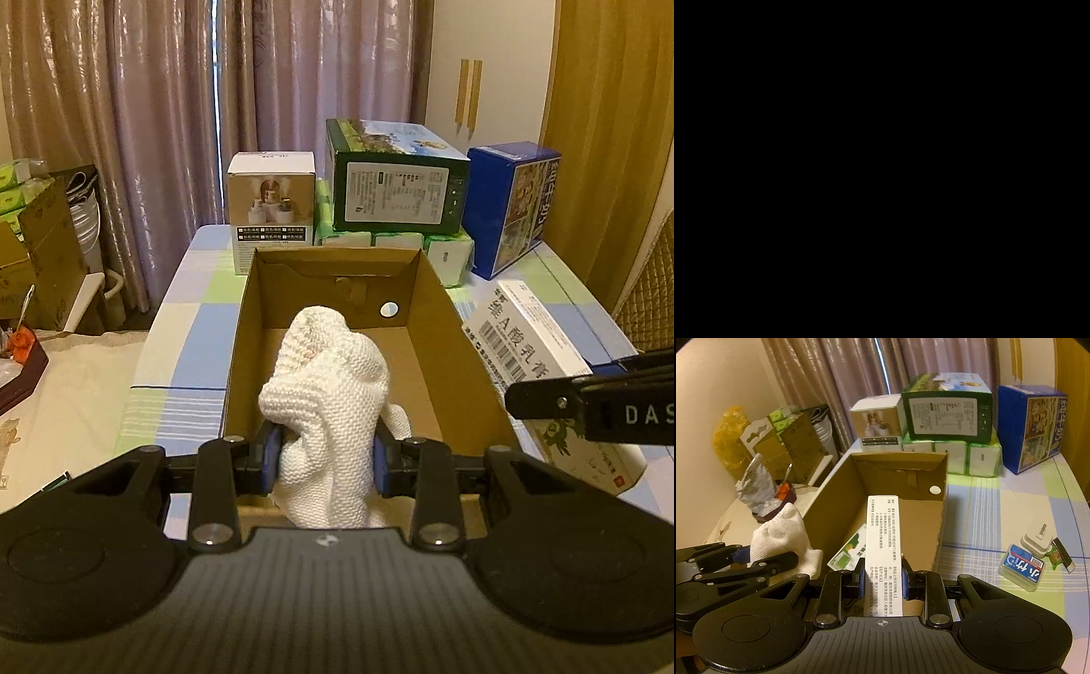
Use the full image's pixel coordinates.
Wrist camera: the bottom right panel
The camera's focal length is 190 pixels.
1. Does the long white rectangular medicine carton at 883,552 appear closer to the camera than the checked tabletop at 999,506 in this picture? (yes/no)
yes
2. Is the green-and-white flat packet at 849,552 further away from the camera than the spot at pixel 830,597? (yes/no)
yes
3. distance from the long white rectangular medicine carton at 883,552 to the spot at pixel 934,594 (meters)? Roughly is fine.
about 0.06 meters
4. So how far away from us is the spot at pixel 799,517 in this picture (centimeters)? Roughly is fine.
about 20 centimeters
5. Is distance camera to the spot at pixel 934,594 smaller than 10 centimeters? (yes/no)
yes
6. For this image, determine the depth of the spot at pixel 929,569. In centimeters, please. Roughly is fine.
about 33 centimeters
